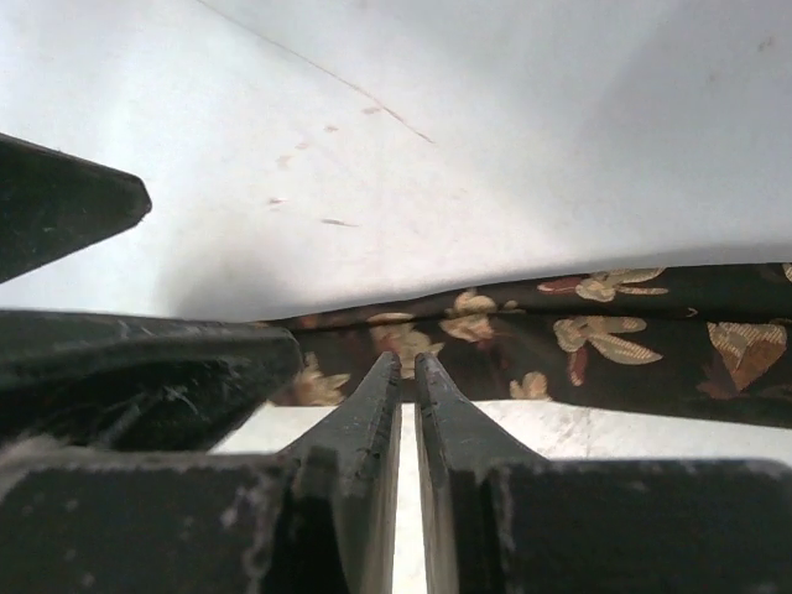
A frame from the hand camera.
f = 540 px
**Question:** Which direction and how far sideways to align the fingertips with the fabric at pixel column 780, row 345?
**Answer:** 0.111 m to the right.

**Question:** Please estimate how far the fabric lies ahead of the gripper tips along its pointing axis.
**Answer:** Around 0.007 m.

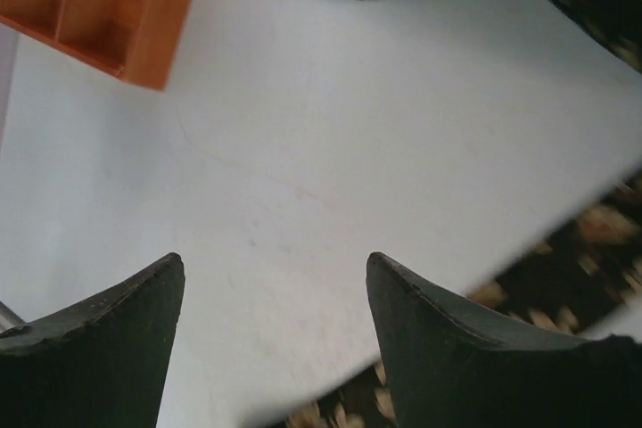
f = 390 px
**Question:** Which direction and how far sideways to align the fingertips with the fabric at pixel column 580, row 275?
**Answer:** 0.183 m to the right.

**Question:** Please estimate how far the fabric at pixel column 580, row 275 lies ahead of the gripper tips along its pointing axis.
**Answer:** Around 0.034 m.

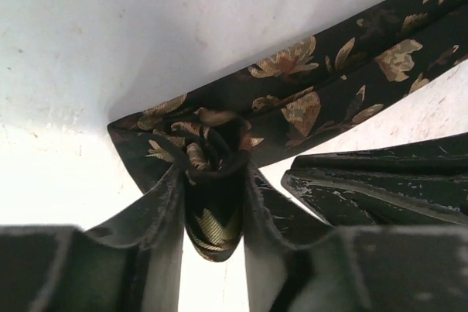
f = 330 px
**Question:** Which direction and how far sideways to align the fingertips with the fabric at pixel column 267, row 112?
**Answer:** 0.026 m to the right.

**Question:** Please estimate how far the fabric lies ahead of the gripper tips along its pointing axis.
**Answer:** Around 0.033 m.

